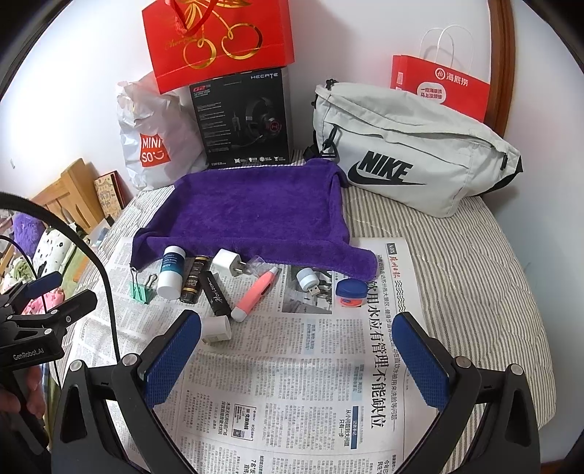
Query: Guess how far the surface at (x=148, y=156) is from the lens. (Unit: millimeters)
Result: 405 millimeters.
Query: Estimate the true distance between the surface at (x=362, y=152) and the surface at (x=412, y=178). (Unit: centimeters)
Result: 9.7 centimeters.
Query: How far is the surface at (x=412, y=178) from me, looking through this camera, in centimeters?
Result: 32.7 centimeters.
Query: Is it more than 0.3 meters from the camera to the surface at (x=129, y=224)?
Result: Yes.
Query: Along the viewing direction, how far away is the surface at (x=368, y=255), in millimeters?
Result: 272 millimeters.
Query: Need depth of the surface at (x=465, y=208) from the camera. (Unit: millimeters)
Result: 376 millimeters.
